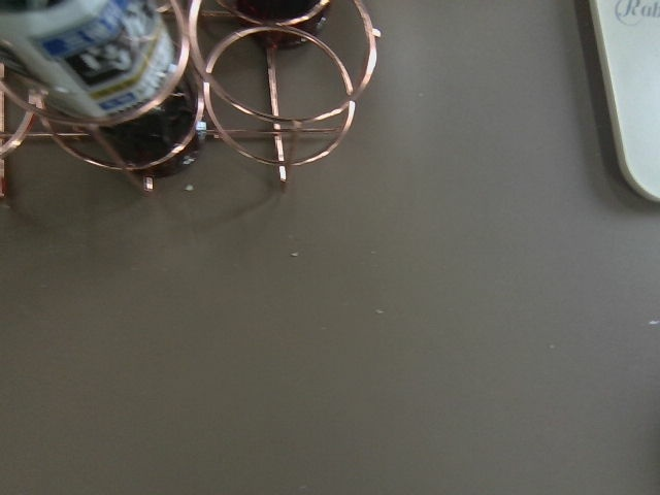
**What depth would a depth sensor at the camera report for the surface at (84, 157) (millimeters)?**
314

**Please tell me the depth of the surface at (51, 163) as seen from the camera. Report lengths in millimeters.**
314

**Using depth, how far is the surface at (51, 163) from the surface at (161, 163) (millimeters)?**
84

